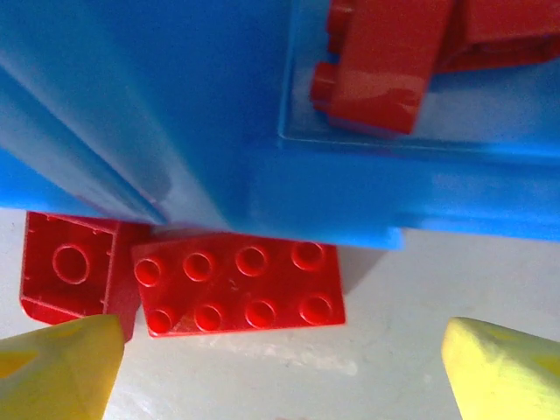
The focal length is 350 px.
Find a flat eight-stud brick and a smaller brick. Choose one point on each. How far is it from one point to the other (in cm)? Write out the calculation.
Flat eight-stud brick: at (241, 287), depth ≈ 10.1 cm
Smaller brick: at (74, 271), depth ≈ 10.9 cm
Gap in the image plane ≈ 5.4 cm
Depth gap = 10.9 − 10.1 = 0.8 cm
Distance = √(gap in the image plane² + depth gap²) = √(5.4² + 0.8²) = 5.5 cm
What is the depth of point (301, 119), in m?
0.106
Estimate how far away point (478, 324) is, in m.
0.084
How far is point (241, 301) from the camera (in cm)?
10.2
